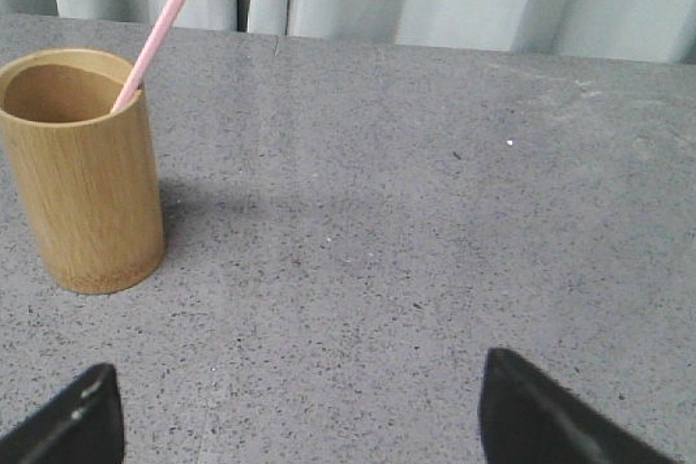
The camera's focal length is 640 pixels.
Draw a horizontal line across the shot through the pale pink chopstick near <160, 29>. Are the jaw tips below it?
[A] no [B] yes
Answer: B
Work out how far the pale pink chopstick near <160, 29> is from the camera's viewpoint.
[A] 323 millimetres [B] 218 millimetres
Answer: A
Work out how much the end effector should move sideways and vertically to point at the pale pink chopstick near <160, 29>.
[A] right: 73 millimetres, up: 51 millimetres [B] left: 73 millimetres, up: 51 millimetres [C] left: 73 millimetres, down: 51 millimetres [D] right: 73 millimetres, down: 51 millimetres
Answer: B
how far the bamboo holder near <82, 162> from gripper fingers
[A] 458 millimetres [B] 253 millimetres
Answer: B
